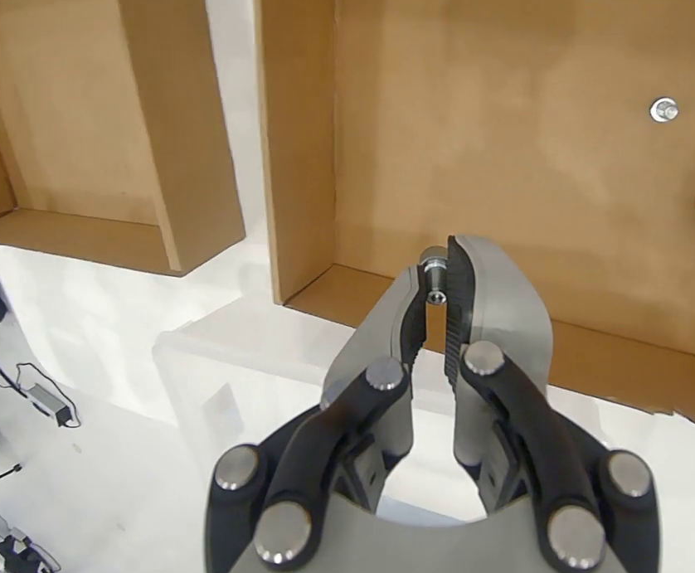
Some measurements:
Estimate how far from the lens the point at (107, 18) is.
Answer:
0.314 meters
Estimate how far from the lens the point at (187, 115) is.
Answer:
0.277 meters
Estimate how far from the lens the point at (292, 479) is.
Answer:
0.071 meters
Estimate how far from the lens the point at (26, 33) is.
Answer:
0.362 meters
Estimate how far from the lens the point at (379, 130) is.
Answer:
0.250 meters
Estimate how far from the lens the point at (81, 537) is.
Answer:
2.958 meters
